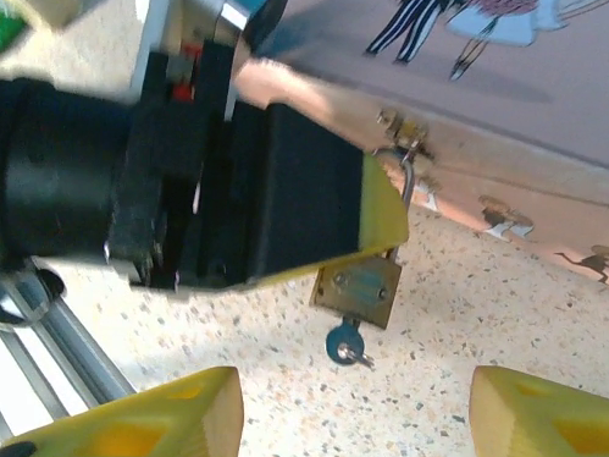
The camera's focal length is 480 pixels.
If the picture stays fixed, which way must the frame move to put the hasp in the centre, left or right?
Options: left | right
right
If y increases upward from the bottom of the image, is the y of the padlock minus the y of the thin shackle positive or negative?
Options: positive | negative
negative
